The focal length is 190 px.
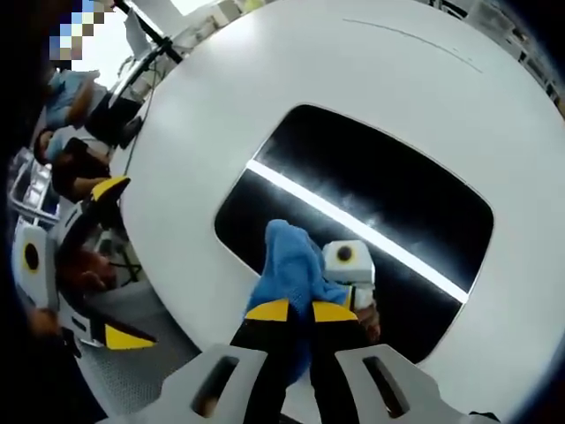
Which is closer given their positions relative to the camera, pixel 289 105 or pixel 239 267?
pixel 239 267

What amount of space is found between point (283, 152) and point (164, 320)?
0.798ft

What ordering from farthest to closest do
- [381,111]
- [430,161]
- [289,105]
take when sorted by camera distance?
[289,105]
[381,111]
[430,161]

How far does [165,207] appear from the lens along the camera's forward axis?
0.660 ft

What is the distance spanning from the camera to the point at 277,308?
0.296 feet

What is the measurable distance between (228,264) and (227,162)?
0.341 feet

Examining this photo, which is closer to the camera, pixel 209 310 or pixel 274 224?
pixel 274 224

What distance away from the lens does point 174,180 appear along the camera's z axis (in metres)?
0.206

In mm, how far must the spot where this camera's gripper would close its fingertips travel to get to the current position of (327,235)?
44

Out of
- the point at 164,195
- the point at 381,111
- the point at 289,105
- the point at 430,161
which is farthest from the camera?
the point at 164,195

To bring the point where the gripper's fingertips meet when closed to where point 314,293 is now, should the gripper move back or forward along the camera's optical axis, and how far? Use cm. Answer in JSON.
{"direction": "back", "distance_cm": 2.1}

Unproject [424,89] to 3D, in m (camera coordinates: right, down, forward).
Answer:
(0.155, -0.149, 0.140)

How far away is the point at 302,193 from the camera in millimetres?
148

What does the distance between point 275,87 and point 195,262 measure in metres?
0.225

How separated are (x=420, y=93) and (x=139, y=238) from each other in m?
0.421

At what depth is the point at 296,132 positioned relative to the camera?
162 millimetres

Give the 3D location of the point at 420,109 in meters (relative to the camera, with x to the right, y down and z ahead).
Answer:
(0.134, -0.111, 0.137)

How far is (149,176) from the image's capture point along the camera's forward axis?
231 millimetres

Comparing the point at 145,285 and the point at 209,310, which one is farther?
the point at 145,285

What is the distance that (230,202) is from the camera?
0.543 feet

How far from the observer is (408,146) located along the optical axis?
13.1cm

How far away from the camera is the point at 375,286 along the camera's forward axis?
0.119 m

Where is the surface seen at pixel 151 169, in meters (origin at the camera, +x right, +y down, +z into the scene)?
(-0.231, -0.077, 0.233)

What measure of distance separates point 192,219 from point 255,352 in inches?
6.51

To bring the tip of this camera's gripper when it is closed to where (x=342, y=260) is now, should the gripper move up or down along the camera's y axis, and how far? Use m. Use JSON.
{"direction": "up", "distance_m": 0.025}

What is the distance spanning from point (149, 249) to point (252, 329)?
0.220 m

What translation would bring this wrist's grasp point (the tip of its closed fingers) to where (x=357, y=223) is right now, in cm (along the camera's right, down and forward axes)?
(3.6, -5.0, 0.5)
